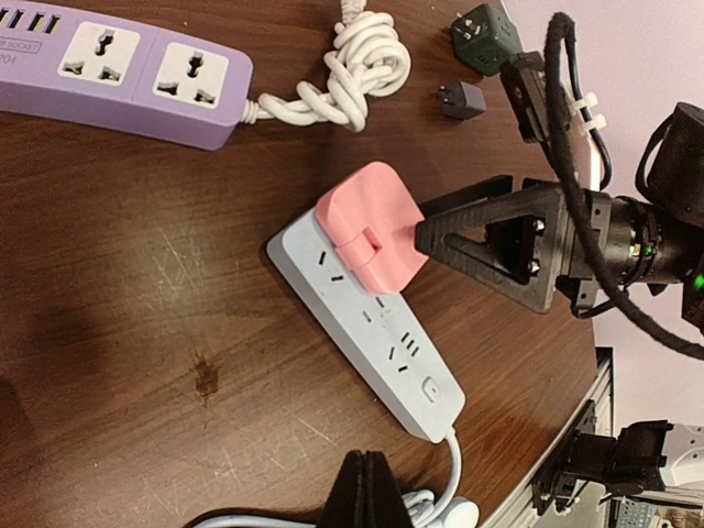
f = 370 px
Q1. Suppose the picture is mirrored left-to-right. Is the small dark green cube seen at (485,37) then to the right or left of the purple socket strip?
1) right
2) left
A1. 2

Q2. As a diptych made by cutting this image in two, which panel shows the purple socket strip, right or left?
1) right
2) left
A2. 2

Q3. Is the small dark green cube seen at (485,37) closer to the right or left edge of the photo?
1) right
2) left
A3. 1

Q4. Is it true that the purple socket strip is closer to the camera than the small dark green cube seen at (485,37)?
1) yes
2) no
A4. 1

